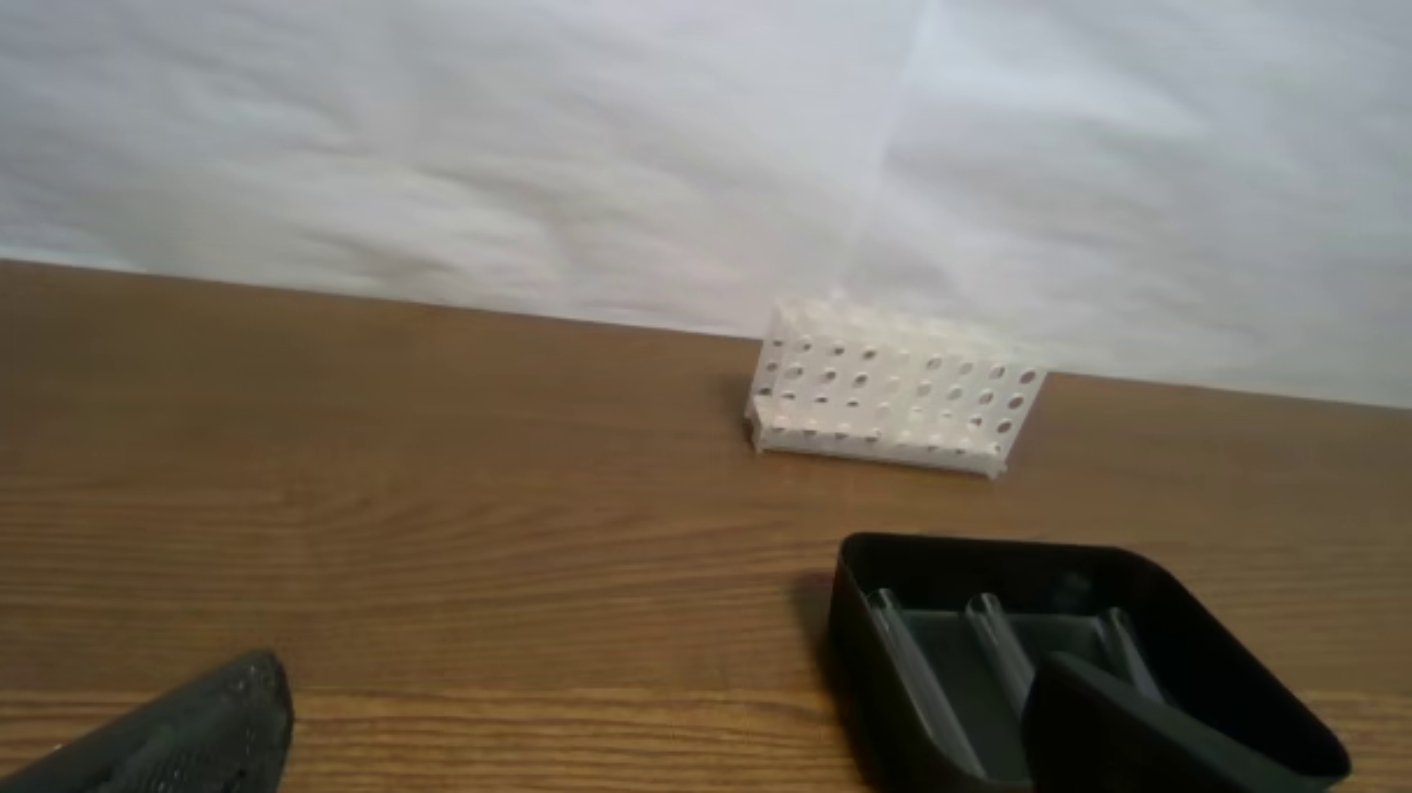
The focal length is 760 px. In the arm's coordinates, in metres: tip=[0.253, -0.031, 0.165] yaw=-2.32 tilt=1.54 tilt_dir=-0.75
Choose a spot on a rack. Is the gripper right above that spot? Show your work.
Rack: pixel (889, 394)
Going straight down, the gripper lands: below the picture
Error right in the picture ≈ 0.166 m
Error up in the picture ≈ 0.380 m
Picture right, in the arm's axes = (cos(yaw), sin(yaw)) = (cos(-2.32), sin(-2.32)) = (-0.681, -0.732)
Picture up, in the arm's axes = (-sin(yaw), cos(yaw)) = (0.732, -0.681)
Move = error right * picture right + error up * picture up = 0.166 * (-0.681, -0.732) + 0.380 * (0.732, -0.681) = (0.165, -0.380) m
Goal = tip + move = (0.253, -0.031) + (0.165, -0.380) = (0.418, -0.411) m
Length of the move = sqrt(0.165^2 + (-0.380)^2) = 0.414 m
Lined up (within 0.02 m)? 0.414 >= 0.02, so no
